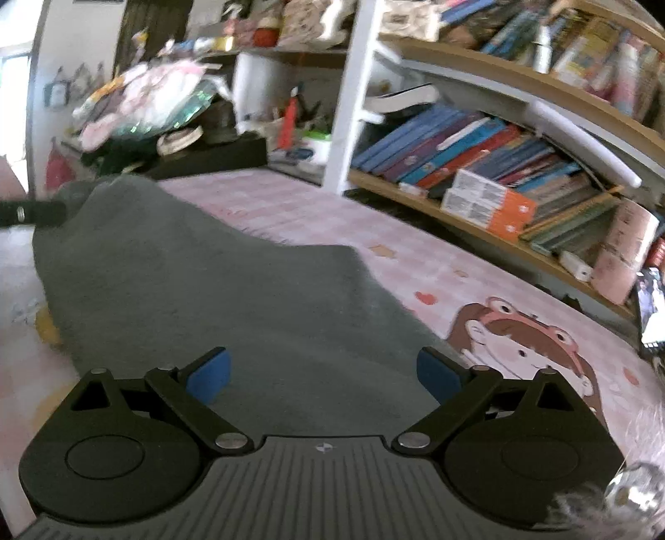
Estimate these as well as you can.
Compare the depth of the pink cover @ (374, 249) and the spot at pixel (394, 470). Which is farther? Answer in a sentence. When the pink cover @ (374, 249) and the spot at pixel (394, 470) are compared by camera distance, the farther is the pink cover @ (374, 249).
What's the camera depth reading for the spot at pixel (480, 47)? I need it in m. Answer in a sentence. The estimated depth of the spot at pixel (480, 47) from the camera is 0.403 m.
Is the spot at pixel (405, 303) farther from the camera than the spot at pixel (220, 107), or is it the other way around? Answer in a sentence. When the spot at pixel (405, 303) and the spot at pixel (220, 107) are compared by camera distance, the farther is the spot at pixel (220, 107).
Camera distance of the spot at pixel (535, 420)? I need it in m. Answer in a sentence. In camera coordinates, the spot at pixel (535, 420) has a depth of 0.053 m.
